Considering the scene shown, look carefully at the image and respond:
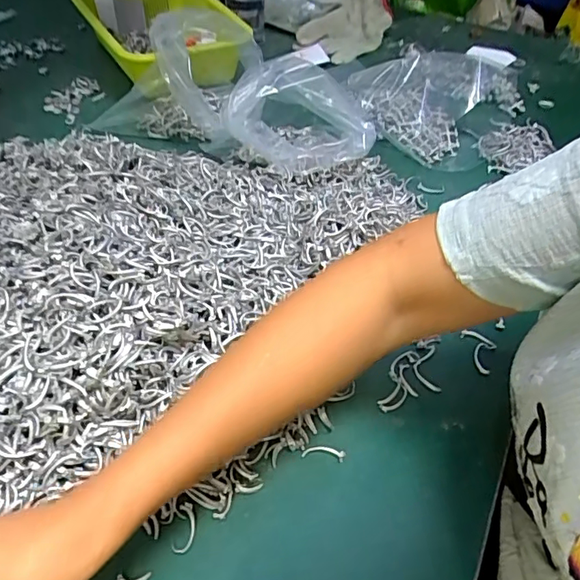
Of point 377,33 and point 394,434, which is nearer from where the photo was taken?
point 394,434

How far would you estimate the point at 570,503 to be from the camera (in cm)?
24.8

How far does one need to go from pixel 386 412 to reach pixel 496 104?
20.97 inches

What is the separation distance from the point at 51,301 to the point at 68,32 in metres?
0.612

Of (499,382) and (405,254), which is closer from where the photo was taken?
(405,254)

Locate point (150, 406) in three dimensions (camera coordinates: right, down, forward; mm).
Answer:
(-102, 86, 372)

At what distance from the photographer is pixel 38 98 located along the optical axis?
68.5 centimetres

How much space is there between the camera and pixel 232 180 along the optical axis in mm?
565

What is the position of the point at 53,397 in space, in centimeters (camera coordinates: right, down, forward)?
(-16.0, 7.3, 34.1)

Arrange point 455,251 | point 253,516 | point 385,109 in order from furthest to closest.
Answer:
point 385,109, point 253,516, point 455,251

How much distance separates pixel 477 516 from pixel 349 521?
0.090 metres

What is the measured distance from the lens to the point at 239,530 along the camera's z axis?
33.8cm

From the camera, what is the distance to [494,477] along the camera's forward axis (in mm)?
370

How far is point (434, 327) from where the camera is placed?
1.026 ft

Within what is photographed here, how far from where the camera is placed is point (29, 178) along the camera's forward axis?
46.5 centimetres

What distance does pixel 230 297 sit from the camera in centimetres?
42.3

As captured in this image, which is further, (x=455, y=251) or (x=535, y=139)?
(x=535, y=139)

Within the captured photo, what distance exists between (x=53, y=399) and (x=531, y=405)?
0.300 m

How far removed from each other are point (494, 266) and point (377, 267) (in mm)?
65

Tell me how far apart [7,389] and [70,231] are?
140 millimetres

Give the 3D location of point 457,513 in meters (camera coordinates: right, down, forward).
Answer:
(0.117, 0.157, 0.354)

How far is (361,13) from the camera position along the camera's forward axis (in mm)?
889

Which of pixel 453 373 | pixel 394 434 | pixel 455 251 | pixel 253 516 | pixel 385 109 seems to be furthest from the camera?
pixel 385 109
